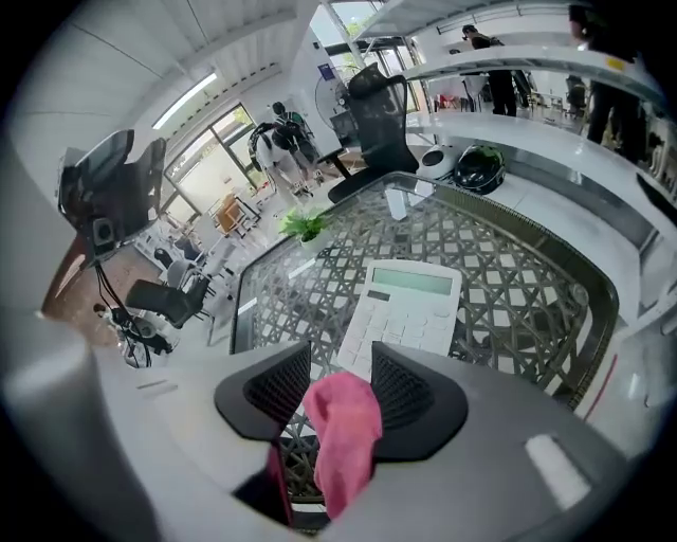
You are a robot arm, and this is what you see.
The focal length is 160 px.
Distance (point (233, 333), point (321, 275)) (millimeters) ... 253
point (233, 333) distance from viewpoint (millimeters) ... 315
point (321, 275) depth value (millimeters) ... 338
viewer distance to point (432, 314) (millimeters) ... 161
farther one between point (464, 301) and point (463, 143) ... point (463, 143)
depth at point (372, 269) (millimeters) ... 220
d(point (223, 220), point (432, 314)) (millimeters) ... 2996
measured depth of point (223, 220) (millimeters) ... 2242
